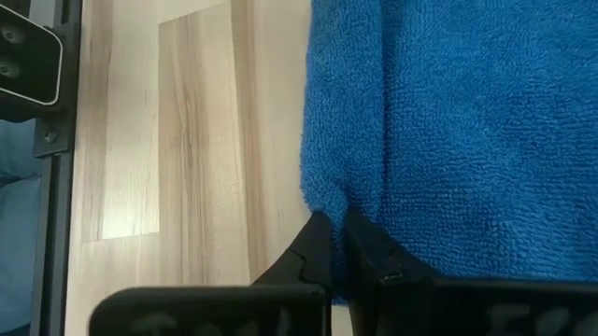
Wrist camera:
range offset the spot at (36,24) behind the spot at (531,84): 4.9 cm
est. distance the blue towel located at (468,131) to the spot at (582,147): 3.3 cm
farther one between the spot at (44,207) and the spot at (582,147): the spot at (44,207)
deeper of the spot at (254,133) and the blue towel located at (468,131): the spot at (254,133)
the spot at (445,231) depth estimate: 10.0 cm
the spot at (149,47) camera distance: 15.8 cm
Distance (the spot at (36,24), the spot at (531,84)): 22.4 cm
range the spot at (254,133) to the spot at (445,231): 8.2 cm
